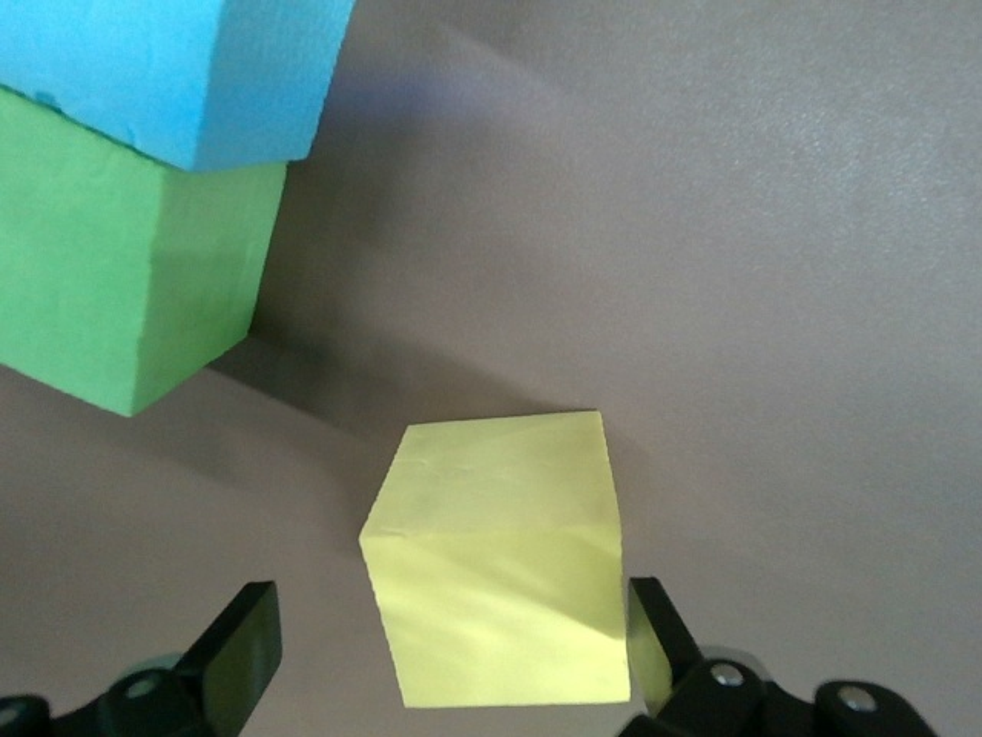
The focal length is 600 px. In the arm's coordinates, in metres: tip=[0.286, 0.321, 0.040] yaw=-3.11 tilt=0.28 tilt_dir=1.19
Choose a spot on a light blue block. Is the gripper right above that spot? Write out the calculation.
Light blue block: at (201, 69)
Going straight down, the gripper lands at: (455, 587)
Error right in the image ≈ -0.041 m
Error up in the image ≈ 0.127 m
Image right, in the arm's axes = (cos(yaw), sin(yaw)) = (cos(-3.11), sin(-3.11)) = (-1.000, -0.032)
Image up, in the arm's axes = (-sin(yaw), cos(yaw)) = (0.032, -1.000)
Move = error right × image right + error up × image up = -0.041 × (-1.000, -0.032) + 0.127 × (0.032, -1.000) = (0.045, -0.126) m
Goal = tip + move = (0.286, 0.321) + (0.045, -0.126) = (0.331, 0.195) m
Length of the move = √(0.045² + (-0.126)²) = 0.134 m
Lined up (within 0.02 m)? 0.134 ≥ 0.02, so no
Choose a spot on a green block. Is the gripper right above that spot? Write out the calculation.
Green block: at (123, 277)
Going straight down, the gripper lands at: (455, 587)
Error right in the image ≈ -0.066 m
Error up in the image ≈ 0.089 m
Image right, in the arm's axes = (cos(yaw), sin(yaw)) = (cos(-3.11), sin(-3.11)) = (-1.000, -0.032)
Image up, in the arm's axes = (-sin(yaw), cos(yaw)) = (0.032, -1.000)
Move = error right × image right + error up × image up = -0.066 × (-1.000, -0.032) + 0.089 × (0.032, -1.000) = (0.069, -0.087) m
Goal = tip + move = (0.286, 0.321) + (0.069, -0.087) = (0.355, 0.234) m
Length of the move = √(0.069² + (-0.087)²) = 0.111 m
Lined up (within 0.02 m)? 0.111 ≥ 0.02, so no
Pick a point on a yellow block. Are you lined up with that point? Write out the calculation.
Yellow block: at (499, 570)
Going straight down, the gripper lands at: (455, 587)
Error right in the image ≈ 0.014 m
Error up in the image ≈ 0.017 m
Image right, in the arm's axes = (cos(yaw), sin(yaw)) = (cos(-3.11), sin(-3.11)) = (-1.000, -0.032)
Image up, in the arm's axes = (-sin(yaw), cos(yaw)) = (0.032, -1.000)
Move = error right × image right + error up × image up = 0.014 × (-1.000, -0.032) + 0.017 × (0.032, -1.000) = (-0.013, -0.017) m
Goal = tip + move = (0.286, 0.321) + (-0.013, -0.017) = (0.273, 0.304) m
Length of the move = √((-0.013)² + (-0.017)²) = 0.021 m
Lined up (within 0.02 m)? 0.021 ≥ 0.02, so no
